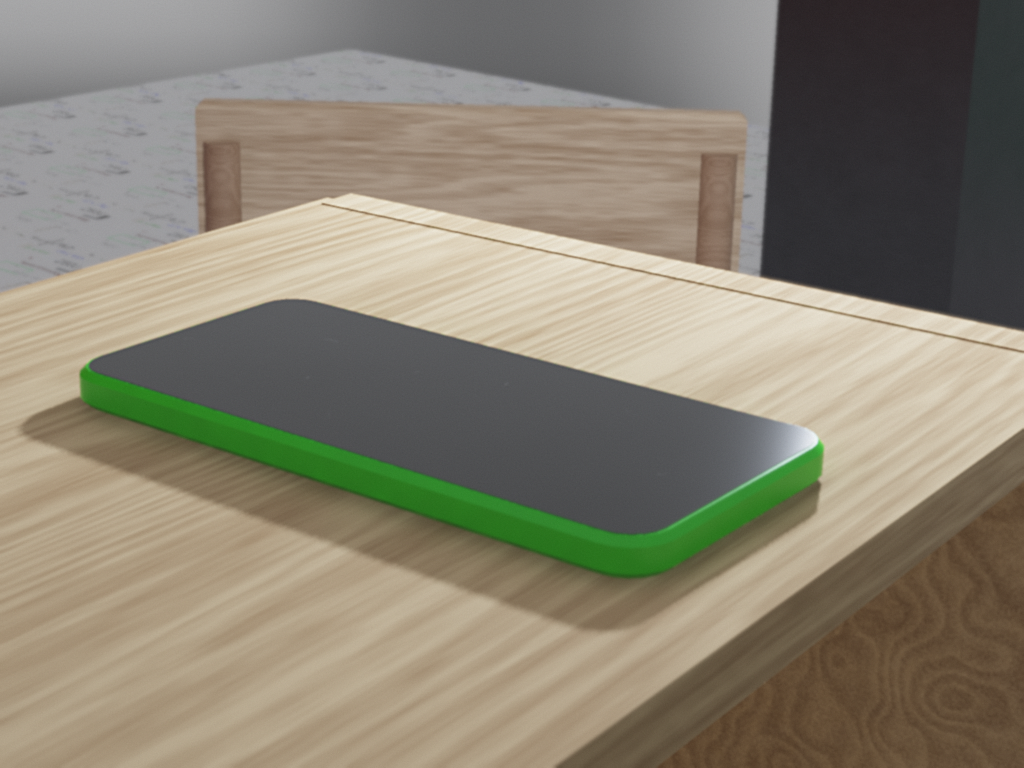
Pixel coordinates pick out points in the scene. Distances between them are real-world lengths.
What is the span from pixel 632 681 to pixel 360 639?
45mm

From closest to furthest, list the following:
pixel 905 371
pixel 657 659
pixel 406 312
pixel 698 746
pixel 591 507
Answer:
1. pixel 657 659
2. pixel 591 507
3. pixel 905 371
4. pixel 406 312
5. pixel 698 746

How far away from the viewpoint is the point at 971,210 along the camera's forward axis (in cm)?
343.0

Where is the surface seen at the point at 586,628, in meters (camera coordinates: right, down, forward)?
(0.012, 0.040, 0.329)

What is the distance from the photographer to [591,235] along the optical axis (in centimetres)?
155.8

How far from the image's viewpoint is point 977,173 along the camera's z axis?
341.5 centimetres

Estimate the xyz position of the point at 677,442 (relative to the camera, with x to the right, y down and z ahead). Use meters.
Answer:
(0.032, 0.011, 0.386)

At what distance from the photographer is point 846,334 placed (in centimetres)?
47.9

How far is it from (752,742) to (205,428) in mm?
212

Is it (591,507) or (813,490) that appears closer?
(591,507)

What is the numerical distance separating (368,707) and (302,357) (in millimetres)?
140

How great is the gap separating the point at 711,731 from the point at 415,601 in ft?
0.768

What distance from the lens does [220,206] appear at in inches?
60.65

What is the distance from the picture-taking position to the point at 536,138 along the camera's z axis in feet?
5.031

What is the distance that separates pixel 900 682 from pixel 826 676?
0.069ft

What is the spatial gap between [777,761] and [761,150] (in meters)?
4.803

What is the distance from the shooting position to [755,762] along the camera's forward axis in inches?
21.50

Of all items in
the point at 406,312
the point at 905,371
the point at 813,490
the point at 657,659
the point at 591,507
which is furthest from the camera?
the point at 406,312

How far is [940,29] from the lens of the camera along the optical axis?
3338 millimetres

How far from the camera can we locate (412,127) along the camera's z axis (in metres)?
1.532

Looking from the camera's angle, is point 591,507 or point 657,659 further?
point 591,507

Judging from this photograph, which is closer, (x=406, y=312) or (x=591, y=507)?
(x=591, y=507)

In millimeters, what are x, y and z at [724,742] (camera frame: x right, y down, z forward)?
(58, 98, 550)
